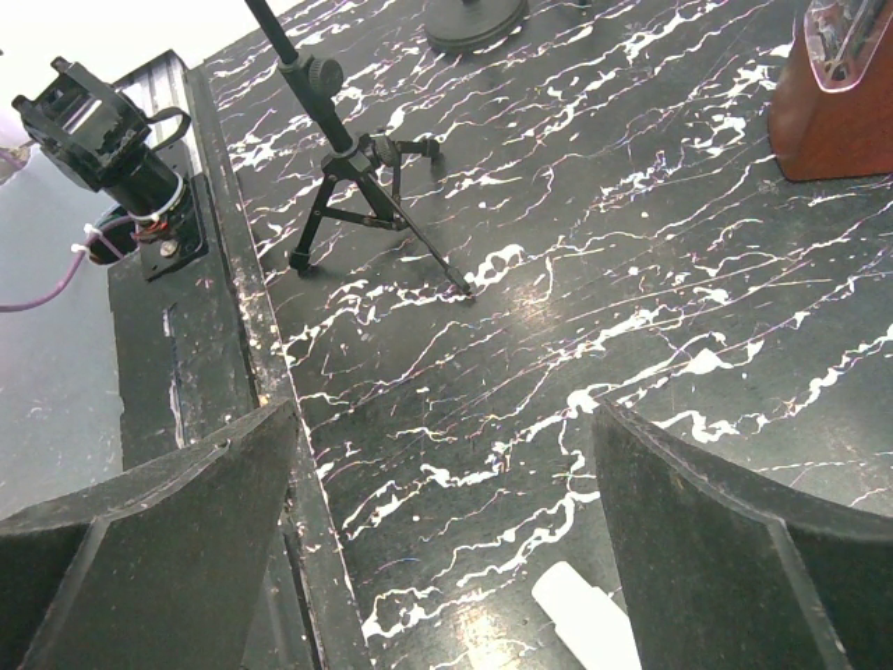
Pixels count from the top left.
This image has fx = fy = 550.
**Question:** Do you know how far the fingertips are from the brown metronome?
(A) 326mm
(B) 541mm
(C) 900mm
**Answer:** A

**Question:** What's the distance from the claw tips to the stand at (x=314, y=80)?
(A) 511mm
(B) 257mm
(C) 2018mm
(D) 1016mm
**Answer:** B

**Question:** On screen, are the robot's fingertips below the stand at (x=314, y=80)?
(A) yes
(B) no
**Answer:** A

